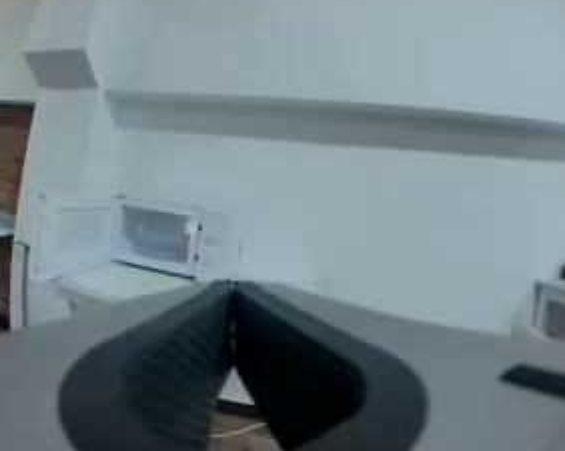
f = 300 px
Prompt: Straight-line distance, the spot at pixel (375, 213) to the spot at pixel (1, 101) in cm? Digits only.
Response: 212

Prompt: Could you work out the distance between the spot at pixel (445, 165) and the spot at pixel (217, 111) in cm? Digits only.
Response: 109

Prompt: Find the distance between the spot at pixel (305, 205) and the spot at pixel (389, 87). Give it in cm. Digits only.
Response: 61

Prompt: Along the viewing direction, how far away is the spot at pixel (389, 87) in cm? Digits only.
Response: 112

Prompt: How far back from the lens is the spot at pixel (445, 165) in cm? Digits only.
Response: 131

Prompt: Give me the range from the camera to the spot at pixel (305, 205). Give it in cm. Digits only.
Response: 134

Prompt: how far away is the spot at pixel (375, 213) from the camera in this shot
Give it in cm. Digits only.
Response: 133

